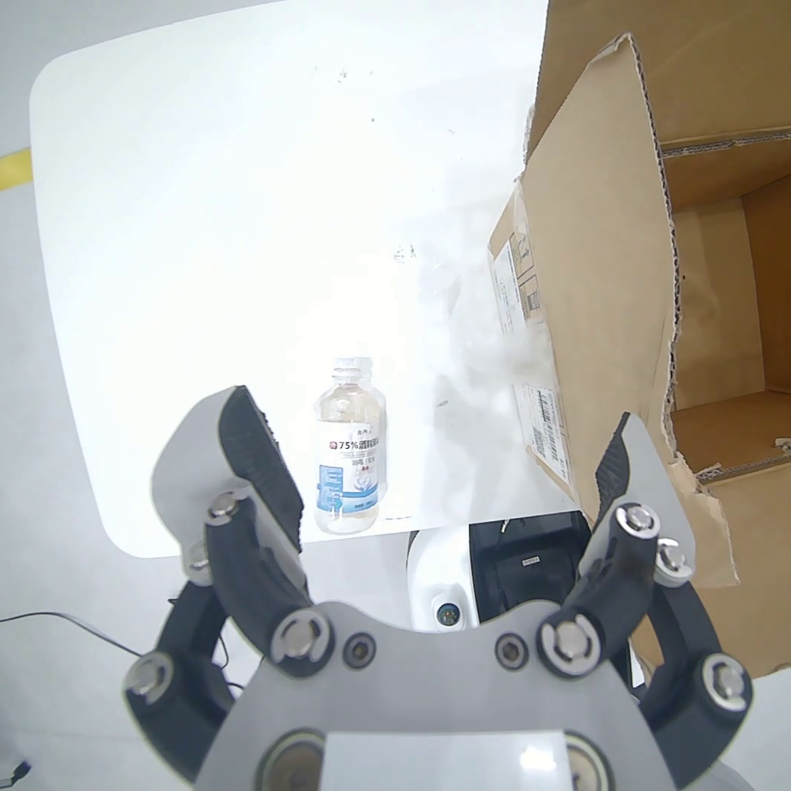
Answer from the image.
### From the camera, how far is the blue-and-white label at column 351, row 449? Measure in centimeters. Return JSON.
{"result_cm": 35.0}

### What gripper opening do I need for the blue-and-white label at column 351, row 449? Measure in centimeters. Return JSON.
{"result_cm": 5.7}

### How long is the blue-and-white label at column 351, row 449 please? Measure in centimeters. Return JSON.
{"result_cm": 9.0}

